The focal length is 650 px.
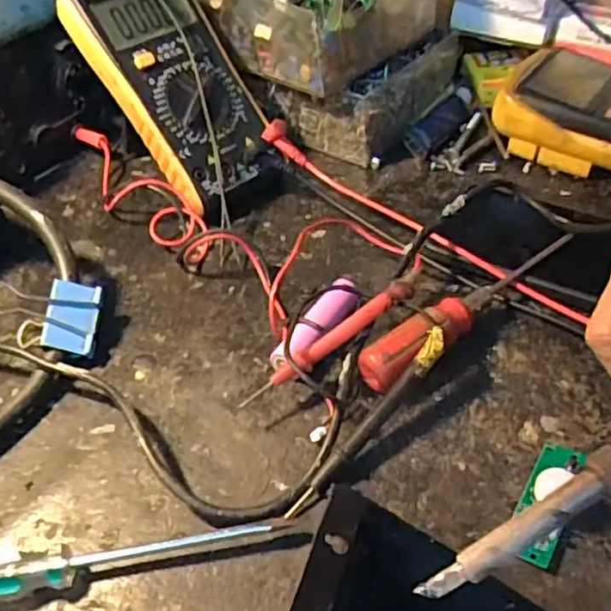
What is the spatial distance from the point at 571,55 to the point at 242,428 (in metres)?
0.367

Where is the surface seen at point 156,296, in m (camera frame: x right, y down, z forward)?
(-0.091, -0.005, 0.398)

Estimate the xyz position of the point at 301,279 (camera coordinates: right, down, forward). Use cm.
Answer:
(-0.3, -1.5, 39.8)

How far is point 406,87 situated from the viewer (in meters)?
0.478

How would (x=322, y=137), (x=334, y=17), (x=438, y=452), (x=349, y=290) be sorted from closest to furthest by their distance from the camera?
(x=438, y=452), (x=349, y=290), (x=334, y=17), (x=322, y=137)

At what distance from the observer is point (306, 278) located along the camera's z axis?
1.310ft

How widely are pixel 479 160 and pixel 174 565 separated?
34.4 centimetres

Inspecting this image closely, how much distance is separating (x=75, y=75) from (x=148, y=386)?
274 millimetres

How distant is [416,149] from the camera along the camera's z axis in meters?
0.478

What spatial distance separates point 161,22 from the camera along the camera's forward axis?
1.462ft

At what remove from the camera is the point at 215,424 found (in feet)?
1.058

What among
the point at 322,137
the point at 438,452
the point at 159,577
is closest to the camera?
the point at 159,577

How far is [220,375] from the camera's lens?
1.131 feet

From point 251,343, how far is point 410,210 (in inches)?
6.10

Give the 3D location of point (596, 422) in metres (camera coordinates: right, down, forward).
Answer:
(0.137, 0.055, 0.302)

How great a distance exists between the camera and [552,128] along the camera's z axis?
1.399ft

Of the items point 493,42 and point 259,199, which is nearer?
point 259,199

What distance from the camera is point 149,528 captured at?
0.284m

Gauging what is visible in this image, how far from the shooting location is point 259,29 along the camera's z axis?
44.5cm

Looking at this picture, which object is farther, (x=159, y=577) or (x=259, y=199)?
(x=259, y=199)

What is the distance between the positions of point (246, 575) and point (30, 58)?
0.400 meters

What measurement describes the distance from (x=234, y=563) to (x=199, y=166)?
0.860 feet

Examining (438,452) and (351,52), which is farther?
(351,52)
